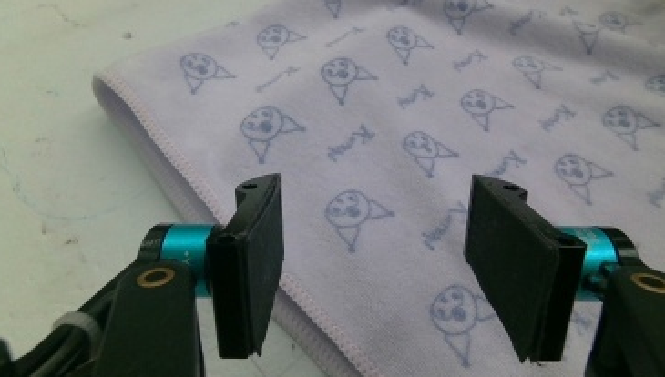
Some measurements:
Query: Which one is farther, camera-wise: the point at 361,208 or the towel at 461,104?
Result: towel at 461,104
